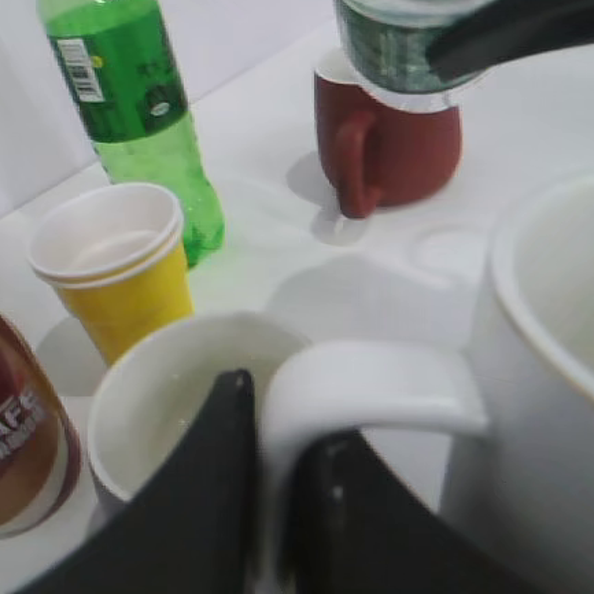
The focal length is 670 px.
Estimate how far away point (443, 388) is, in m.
0.089
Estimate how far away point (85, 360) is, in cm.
36.6
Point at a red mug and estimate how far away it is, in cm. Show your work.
Location: (384, 155)
Endpoints: (318, 134), (460, 128)
Apparent span = sqrt((460 - 318)^2 + (134 - 128)^2) = 142 px
Real span ≈ 8.5 cm
Depth = focal length * real span / apparent span = 670 * 8.5 / 142 = 40.1 cm
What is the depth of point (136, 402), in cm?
23.1
